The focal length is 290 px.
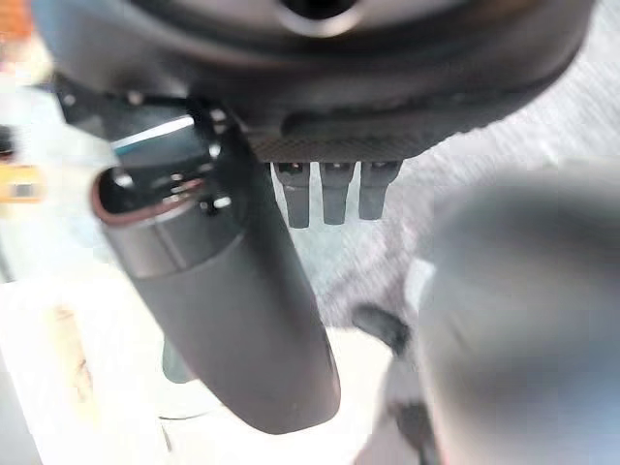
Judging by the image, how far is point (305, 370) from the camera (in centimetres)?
9.3

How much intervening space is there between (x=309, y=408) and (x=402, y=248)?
543 millimetres

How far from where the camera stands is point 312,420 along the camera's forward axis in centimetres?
10.7

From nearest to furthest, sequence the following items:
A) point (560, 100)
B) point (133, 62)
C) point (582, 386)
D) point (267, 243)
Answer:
point (133, 62) → point (267, 243) → point (582, 386) → point (560, 100)

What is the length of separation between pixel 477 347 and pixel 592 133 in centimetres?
55.4

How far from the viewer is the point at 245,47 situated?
1.78 inches

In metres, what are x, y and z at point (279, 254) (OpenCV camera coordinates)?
(-0.007, 0.004, 0.074)

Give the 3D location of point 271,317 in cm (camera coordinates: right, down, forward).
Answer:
(-1.0, 2.0, 7.6)

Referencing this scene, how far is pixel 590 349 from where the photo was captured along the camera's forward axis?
0.348 ft

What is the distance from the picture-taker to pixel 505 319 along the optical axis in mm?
130

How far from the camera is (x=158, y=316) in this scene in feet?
0.231

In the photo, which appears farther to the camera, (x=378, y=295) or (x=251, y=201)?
(x=378, y=295)

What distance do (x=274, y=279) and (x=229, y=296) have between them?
12 millimetres

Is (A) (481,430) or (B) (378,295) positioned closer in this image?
(A) (481,430)

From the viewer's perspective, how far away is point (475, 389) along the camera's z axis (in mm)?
121

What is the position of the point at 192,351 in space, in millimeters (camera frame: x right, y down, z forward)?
(-30, 29, 76)

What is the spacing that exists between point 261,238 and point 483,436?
0.117 metres

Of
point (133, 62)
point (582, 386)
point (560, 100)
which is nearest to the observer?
point (133, 62)

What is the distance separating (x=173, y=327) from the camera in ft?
0.235

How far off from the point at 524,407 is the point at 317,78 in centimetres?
12.9

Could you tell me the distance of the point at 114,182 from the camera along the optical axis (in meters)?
0.059

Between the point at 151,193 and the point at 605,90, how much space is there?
0.674 metres
